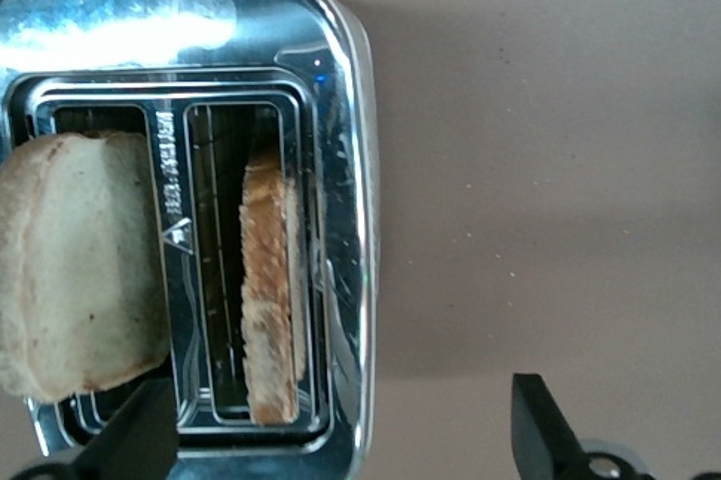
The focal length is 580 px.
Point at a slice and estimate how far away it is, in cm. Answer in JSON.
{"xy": [67, 292], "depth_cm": 20.3}
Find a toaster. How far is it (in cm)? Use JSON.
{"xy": [192, 51], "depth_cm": 21.1}
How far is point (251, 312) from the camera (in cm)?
21.1
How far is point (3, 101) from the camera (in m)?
0.22
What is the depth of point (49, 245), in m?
0.20
